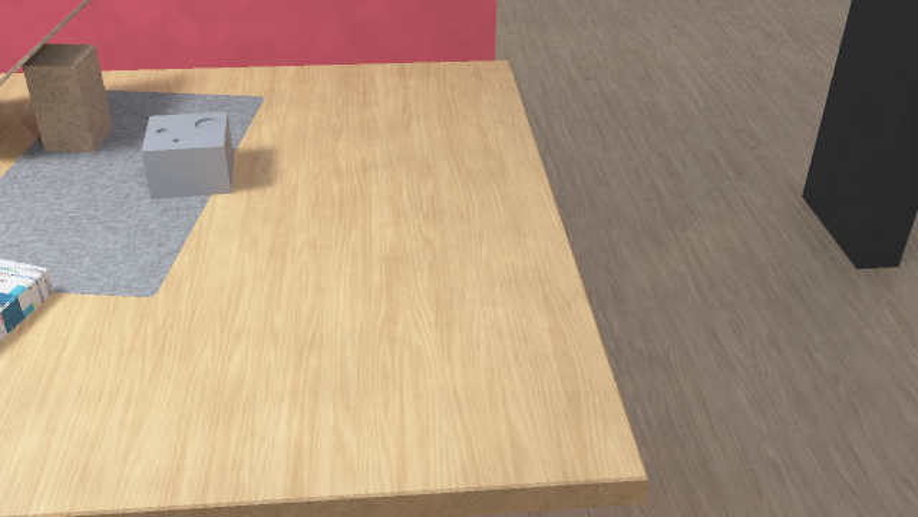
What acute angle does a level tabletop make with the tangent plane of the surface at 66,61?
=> 2 degrees
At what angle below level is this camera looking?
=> 35 degrees
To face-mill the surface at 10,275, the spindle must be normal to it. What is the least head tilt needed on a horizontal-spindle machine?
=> 90 degrees
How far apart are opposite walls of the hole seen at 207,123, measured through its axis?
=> 3 cm
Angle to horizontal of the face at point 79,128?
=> 90 degrees
